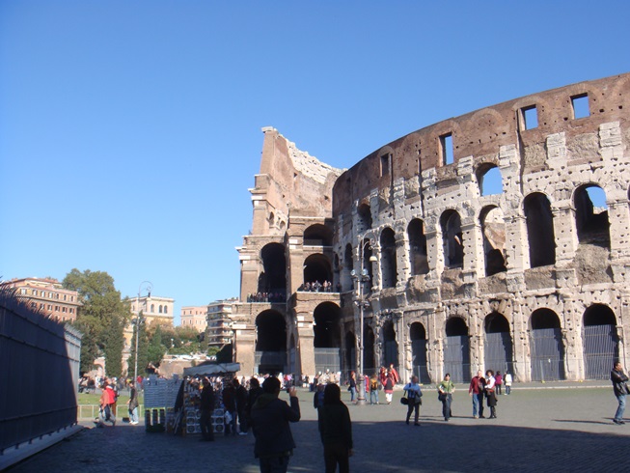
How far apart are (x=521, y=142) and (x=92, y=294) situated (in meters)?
53.8

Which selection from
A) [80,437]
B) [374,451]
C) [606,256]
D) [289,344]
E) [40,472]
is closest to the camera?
[40,472]

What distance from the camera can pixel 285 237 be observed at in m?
44.7

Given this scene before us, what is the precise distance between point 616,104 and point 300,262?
797 inches

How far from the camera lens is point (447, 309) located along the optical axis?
30.0m

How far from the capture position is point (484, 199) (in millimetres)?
29281

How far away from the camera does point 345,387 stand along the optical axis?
33875mm

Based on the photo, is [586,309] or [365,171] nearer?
[586,309]

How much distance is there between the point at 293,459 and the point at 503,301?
19.2 metres

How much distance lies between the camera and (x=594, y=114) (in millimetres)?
26703

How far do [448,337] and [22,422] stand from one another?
22348 millimetres

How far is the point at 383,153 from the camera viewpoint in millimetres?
34312

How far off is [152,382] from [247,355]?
2218 cm

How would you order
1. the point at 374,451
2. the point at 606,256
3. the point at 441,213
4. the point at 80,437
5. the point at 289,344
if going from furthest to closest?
1. the point at 289,344
2. the point at 441,213
3. the point at 606,256
4. the point at 80,437
5. the point at 374,451

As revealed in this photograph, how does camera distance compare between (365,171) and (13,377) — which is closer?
(13,377)

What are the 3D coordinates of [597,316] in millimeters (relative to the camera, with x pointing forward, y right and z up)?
(28062, 11819, -3328)

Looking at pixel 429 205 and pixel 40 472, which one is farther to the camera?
pixel 429 205

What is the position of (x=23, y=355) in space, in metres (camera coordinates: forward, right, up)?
(10.37, -4.50, -1.84)

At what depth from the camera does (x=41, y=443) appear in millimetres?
11570

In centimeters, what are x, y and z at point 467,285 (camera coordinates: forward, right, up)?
(2919, 663, -212)

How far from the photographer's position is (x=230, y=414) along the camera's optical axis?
15.2m

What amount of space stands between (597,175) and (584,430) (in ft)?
52.8

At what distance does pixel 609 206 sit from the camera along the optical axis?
85.7ft
